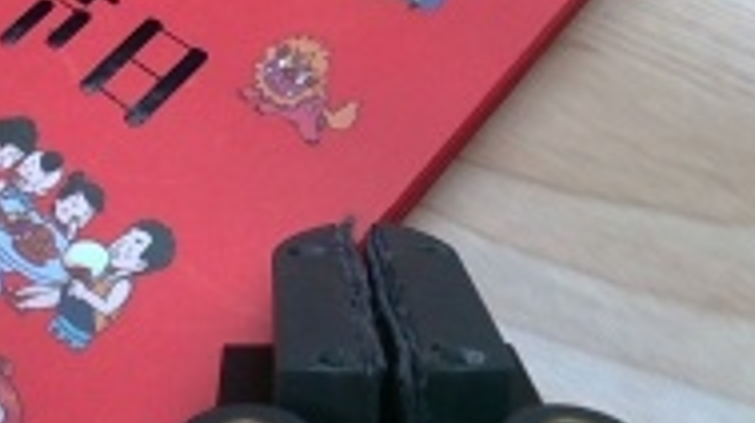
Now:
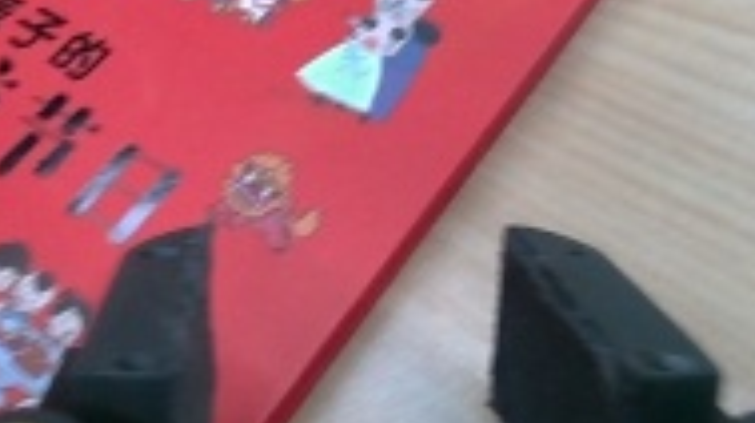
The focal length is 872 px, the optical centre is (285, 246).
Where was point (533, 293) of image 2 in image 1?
on the gripper
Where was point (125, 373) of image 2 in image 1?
on the gripper
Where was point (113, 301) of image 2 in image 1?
on the gripper
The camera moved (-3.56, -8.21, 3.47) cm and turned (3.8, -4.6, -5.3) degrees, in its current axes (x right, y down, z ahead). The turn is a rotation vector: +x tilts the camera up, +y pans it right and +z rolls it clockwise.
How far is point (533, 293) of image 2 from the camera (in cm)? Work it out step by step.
Match in image 1: it moves with the camera, so can't triangulate
Depth ≈ 8.7 cm
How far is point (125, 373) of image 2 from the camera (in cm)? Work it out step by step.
Match in image 1: it moves with the camera, so can't triangulate
Depth ≈ 6.8 cm
